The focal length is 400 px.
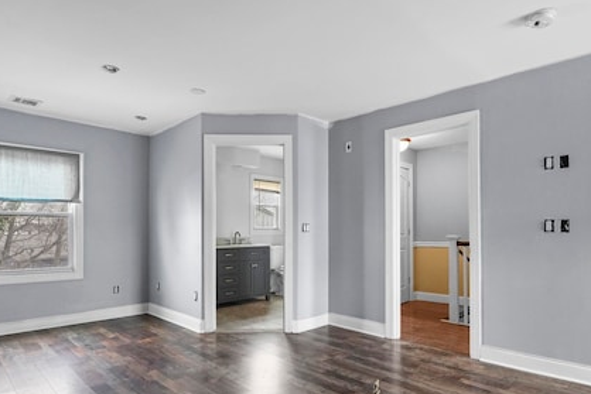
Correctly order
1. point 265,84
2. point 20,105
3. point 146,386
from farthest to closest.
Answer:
1. point 20,105
2. point 265,84
3. point 146,386

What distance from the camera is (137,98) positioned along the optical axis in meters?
4.32

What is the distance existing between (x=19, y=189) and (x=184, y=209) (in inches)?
72.4

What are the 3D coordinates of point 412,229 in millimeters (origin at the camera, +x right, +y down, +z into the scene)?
(2029, 578, 6798)

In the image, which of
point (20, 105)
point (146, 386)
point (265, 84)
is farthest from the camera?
point (20, 105)

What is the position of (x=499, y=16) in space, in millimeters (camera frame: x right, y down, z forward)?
(1288, -1126, 2537)

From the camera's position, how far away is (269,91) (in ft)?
13.2

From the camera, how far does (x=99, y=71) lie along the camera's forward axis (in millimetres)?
3620

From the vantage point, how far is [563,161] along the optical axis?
10.0 ft

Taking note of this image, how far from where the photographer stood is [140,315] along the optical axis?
5.58m

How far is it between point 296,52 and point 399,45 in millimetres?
771

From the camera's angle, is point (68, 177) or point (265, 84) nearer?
point (265, 84)

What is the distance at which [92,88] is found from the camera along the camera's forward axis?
13.3 feet

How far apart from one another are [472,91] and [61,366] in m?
4.40

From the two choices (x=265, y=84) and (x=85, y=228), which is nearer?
(x=265, y=84)

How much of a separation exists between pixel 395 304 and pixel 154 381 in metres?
2.47

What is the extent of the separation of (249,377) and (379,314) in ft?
5.80

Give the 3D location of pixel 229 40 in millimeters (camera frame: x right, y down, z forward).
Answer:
(-454, -1098, 2980)

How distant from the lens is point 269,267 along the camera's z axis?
677 centimetres

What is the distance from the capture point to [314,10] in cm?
255

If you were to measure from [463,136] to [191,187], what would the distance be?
3915 millimetres

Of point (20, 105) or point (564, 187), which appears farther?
point (20, 105)

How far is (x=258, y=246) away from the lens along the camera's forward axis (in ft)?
21.6
